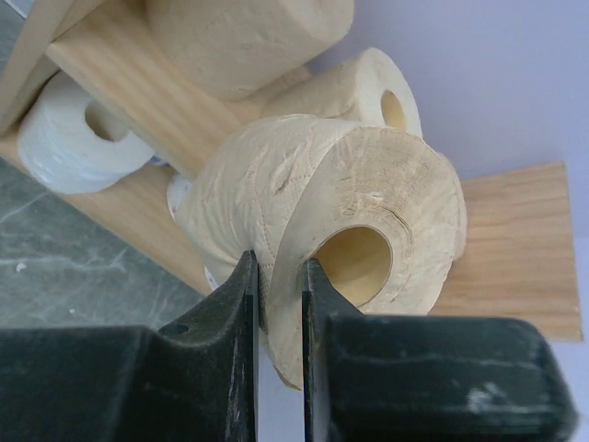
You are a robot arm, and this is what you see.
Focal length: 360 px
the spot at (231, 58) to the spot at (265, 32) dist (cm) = 3.7
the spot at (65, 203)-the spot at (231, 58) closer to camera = spot at (231, 58)
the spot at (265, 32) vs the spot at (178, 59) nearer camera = spot at (265, 32)
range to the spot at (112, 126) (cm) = 34.9
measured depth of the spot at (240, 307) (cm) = 8.8
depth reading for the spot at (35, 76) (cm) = 26.0
